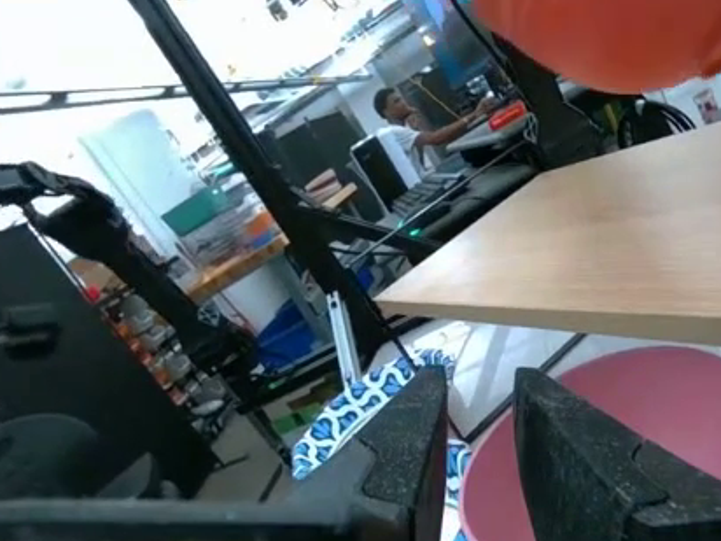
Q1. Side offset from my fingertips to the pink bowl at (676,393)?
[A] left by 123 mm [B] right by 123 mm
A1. B

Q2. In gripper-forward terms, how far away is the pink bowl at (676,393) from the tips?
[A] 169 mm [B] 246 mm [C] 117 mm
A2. A

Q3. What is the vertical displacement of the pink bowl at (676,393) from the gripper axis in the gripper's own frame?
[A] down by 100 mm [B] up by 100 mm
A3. A

